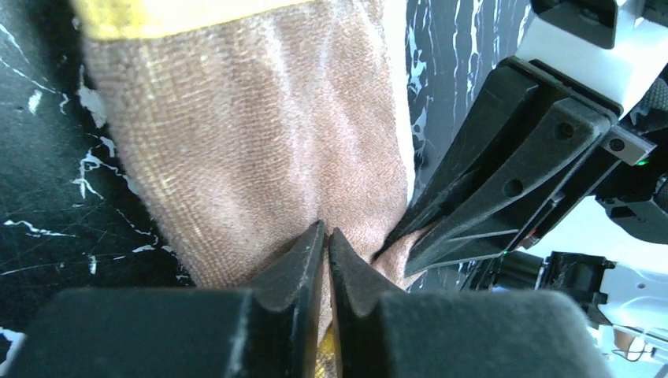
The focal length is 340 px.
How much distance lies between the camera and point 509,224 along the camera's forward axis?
190mm

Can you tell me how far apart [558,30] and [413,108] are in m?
0.079

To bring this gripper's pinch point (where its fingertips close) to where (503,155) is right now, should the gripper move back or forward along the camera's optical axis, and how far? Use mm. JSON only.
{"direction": "forward", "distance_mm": 34}

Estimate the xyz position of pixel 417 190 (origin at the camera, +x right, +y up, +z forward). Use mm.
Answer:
(63, 1, 238)

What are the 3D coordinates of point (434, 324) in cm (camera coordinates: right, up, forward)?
(1.0, -1.2, 3.2)

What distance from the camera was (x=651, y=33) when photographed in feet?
0.448

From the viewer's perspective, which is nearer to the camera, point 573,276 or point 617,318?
point 617,318

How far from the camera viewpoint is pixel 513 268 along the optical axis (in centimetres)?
49.5

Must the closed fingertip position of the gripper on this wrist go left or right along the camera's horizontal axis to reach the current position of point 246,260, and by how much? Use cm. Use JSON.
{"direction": "left", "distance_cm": 2.5}

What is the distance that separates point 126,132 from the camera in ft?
0.267

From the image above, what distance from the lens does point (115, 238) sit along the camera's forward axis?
3.55 inches

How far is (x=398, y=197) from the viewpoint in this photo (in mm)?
182

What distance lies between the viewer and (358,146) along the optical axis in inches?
5.91

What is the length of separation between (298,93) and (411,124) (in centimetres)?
11.0

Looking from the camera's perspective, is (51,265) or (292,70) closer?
(51,265)

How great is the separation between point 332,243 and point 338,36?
79 millimetres

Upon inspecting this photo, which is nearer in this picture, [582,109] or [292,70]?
[292,70]

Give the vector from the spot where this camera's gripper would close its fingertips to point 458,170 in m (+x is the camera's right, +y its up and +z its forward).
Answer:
(0.071, 0.030, 0.032)

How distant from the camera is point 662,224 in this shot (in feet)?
0.722

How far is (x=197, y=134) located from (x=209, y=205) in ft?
0.068

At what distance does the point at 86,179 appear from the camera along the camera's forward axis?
8.2 cm

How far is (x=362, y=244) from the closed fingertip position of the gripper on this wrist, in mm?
25

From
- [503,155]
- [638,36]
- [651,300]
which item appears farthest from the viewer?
[651,300]

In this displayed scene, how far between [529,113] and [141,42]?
169 millimetres

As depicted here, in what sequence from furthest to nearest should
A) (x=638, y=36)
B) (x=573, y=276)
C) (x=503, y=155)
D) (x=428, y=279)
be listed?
(x=573, y=276)
(x=428, y=279)
(x=503, y=155)
(x=638, y=36)

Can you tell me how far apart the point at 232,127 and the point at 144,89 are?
26 mm

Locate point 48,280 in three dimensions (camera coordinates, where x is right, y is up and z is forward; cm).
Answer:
(-6.7, -2.1, 8.0)
